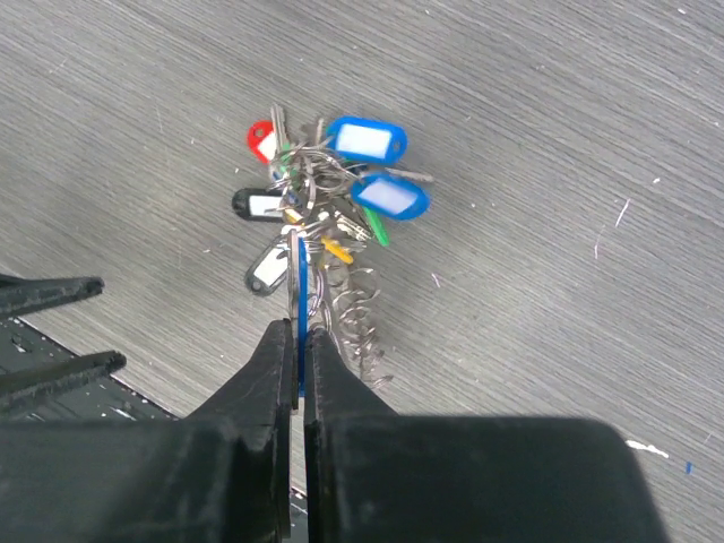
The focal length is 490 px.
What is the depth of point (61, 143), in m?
0.328
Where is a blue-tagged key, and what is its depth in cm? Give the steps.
Location: (368, 140)
Edges: (327, 134), (405, 147)
Span in the image = sqrt((405 - 327)**2 + (147 - 134)**2) = 79 px
True span ~ 4.5 cm
Distance = focal length * true span / span in the image = 490 * 4.5 / 79 = 27.9 cm
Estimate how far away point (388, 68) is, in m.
0.292
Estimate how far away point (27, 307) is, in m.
0.134
